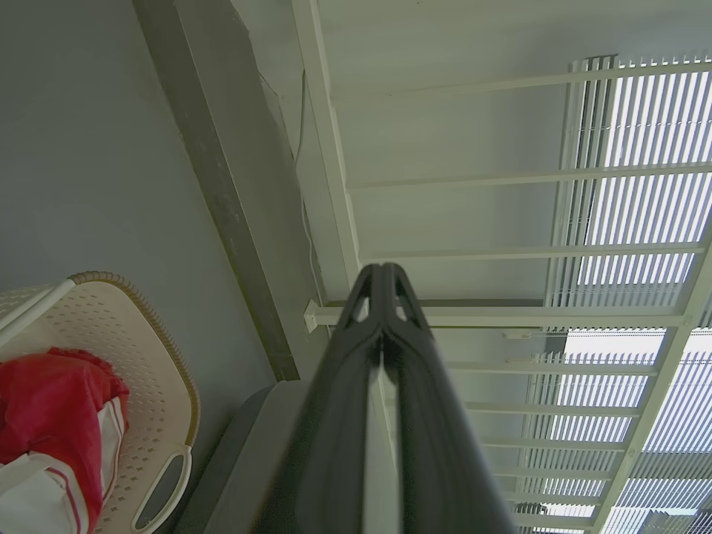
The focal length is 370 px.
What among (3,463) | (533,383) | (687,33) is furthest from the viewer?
(533,383)

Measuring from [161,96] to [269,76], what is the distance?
12.92 inches

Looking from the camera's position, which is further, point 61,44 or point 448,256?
point 448,256

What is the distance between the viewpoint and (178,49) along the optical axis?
23.08 inches

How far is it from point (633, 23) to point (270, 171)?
858mm

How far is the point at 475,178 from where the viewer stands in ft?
2.469

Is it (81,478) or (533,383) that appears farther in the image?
(533,383)

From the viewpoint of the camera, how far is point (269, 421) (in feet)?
2.323

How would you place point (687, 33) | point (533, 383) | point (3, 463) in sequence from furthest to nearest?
point (533, 383), point (687, 33), point (3, 463)

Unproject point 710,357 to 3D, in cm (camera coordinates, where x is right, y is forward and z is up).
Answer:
(110.7, 104.7, -28.5)

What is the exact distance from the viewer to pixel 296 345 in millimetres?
995

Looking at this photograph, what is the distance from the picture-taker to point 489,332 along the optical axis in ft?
3.754

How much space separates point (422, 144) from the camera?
3.092 feet

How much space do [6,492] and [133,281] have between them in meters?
0.315

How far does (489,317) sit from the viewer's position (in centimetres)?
96.2

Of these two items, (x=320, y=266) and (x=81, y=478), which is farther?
(x=320, y=266)

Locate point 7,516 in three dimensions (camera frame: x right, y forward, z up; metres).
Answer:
(-0.309, 0.309, -0.222)

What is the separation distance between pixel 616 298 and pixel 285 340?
92.6cm

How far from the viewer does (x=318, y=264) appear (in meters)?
1.195

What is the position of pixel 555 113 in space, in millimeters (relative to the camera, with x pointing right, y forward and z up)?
(486, 840, 377)

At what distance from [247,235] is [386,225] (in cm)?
45.2

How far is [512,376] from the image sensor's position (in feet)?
3.697

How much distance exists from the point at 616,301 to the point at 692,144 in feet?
1.468
